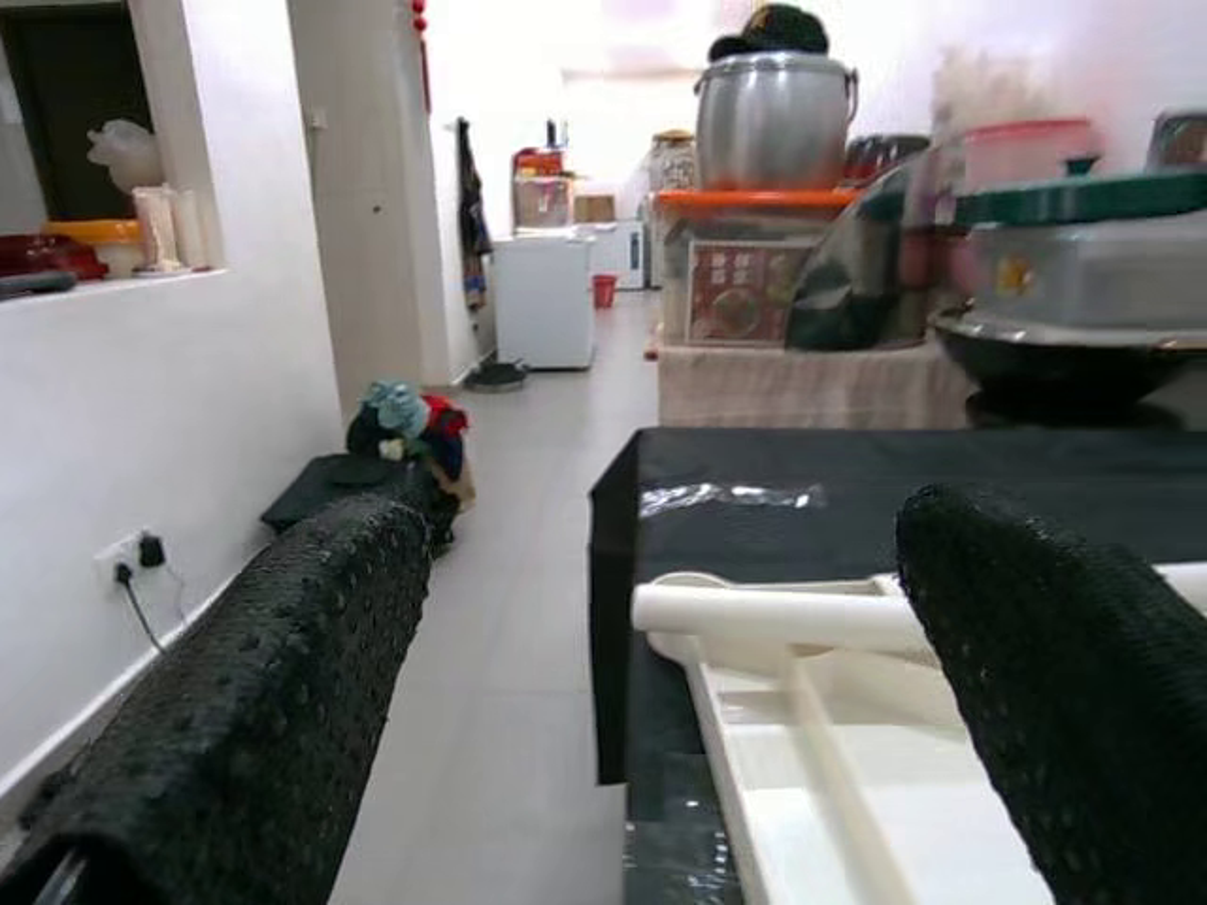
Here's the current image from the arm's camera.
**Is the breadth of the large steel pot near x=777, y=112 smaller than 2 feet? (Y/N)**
Y

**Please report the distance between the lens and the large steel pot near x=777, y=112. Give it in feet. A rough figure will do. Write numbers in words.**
four feet

